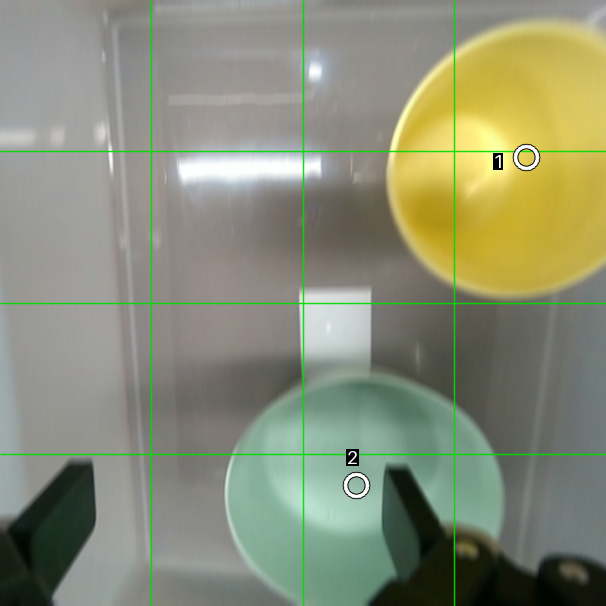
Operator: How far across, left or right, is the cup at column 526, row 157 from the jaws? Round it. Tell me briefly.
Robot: Looks like 12 cm to the right.
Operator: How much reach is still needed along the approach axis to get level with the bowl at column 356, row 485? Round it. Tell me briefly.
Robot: About 9 cm, forward only.
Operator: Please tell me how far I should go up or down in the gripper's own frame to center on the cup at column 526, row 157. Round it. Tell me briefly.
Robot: Shift 12 cm up to line up.
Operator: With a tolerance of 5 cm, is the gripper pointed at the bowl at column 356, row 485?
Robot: No
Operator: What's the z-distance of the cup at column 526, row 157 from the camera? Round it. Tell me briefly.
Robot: Somewhere near 20 cm.
